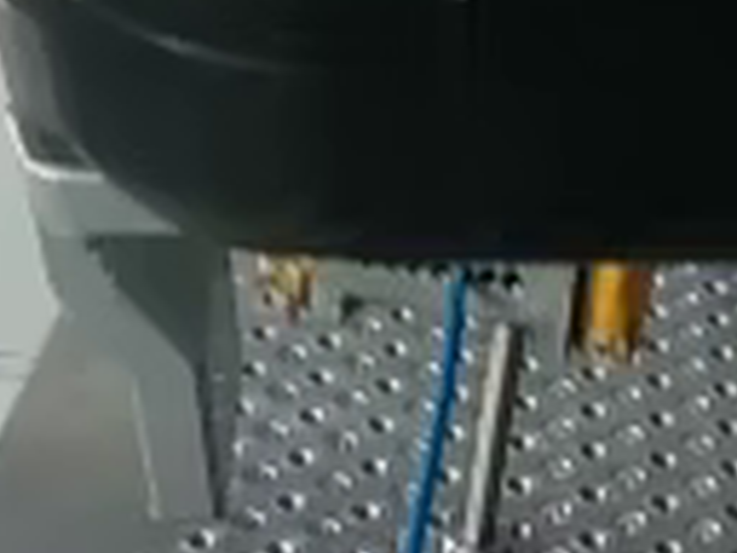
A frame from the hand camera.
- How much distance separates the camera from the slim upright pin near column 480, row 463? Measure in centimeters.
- about 43.3 cm
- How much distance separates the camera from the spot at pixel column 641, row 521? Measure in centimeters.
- about 46.8 cm
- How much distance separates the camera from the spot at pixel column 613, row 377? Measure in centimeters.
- about 52.6 cm
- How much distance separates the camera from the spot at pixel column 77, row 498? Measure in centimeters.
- about 45.6 cm
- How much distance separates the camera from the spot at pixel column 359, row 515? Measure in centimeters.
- about 46.3 cm
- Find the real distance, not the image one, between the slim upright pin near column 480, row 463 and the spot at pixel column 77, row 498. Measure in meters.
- about 0.107 m
